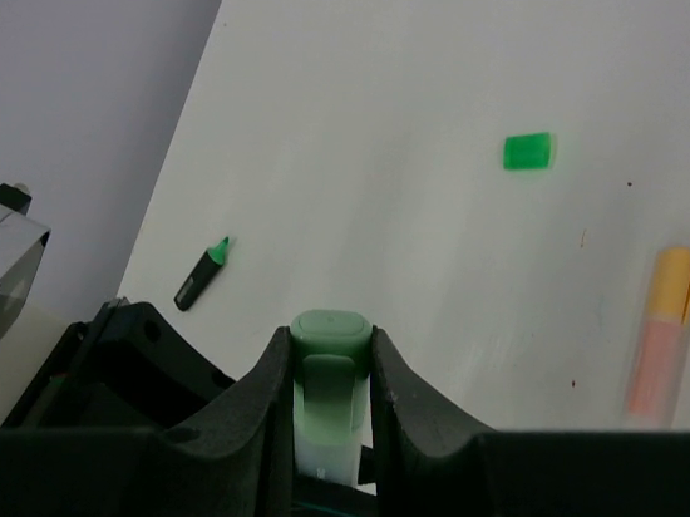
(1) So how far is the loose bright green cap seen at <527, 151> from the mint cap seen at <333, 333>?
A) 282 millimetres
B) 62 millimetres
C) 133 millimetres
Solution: A
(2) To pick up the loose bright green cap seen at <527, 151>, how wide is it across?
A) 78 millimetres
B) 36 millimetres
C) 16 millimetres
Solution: B
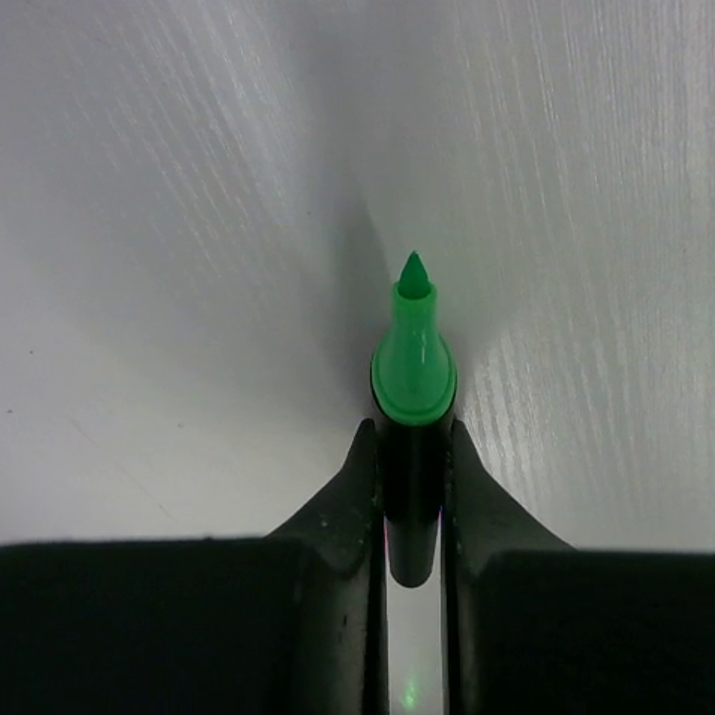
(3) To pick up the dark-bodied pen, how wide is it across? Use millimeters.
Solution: 15 millimetres
